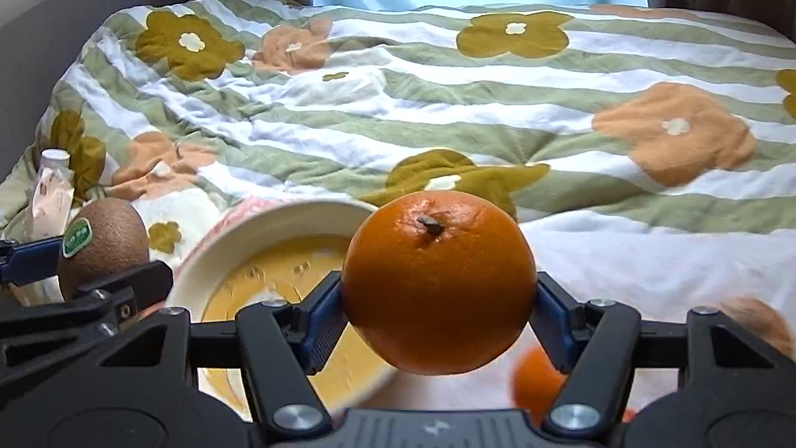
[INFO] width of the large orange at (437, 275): 5 centimeters
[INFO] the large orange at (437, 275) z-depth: 11 centimeters
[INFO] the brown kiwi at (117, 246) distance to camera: 16 centimeters
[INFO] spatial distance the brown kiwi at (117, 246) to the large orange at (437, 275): 14 centimeters
